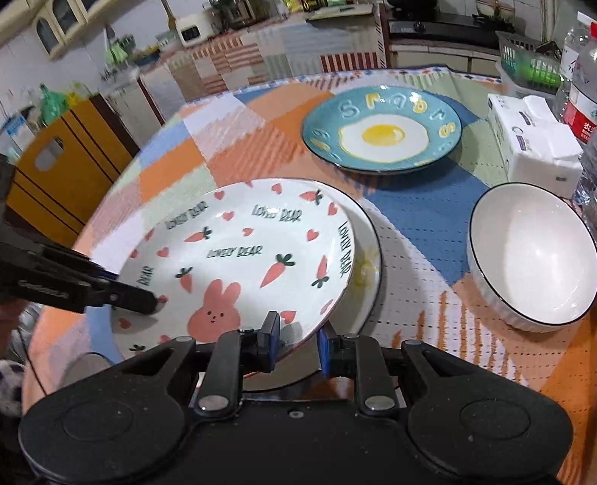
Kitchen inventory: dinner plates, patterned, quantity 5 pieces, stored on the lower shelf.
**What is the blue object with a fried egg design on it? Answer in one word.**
Plate

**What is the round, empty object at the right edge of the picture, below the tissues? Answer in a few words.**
A white bowl

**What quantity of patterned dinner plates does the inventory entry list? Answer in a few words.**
5 pieces

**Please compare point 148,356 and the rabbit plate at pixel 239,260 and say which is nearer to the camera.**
Comparing how far point 148,356 and the rabbit plate at pixel 239,260 are from the camera, the nearer is point 148,356.

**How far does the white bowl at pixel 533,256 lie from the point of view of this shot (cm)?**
The camera depth at the white bowl at pixel 533,256 is 17.0 cm.

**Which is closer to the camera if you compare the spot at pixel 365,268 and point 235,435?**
Looking at the spot at pixel 365,268 and point 235,435, what sits nearer the lens is point 235,435.

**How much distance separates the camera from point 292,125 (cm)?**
Along the camera's viewing axis, point 292,125 is 40.0 cm out.

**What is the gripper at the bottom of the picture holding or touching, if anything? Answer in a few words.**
White plate with rabbit and carrots

